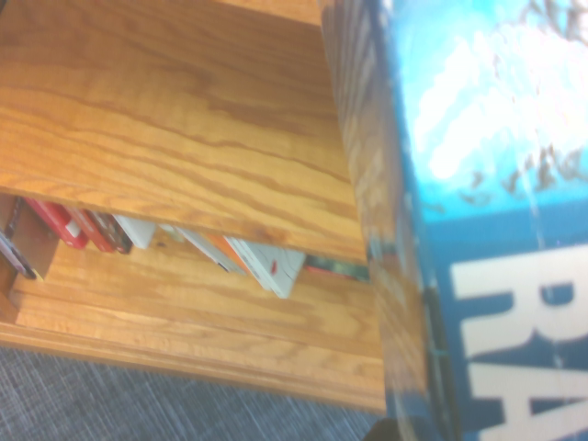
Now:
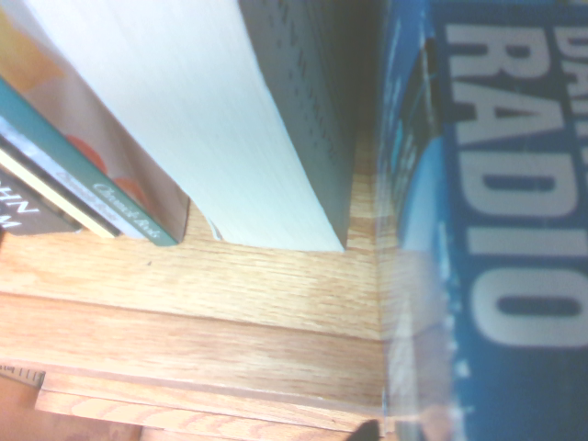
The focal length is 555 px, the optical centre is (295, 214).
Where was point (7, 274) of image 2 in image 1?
out of view
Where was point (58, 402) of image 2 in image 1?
out of view
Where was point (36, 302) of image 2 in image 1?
out of view
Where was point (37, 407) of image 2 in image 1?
out of view
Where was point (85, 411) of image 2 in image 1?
out of view
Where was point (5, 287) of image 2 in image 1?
out of view
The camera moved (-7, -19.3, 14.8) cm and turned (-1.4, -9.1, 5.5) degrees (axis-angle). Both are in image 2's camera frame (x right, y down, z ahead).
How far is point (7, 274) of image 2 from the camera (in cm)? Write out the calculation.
Match in image 1: out of view, so can't triangulate
Depth by eye ≈ 17.6 cm
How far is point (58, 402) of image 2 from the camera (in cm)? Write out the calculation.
Match in image 1: out of view, so can't triangulate
Depth by eye ≈ 47.7 cm
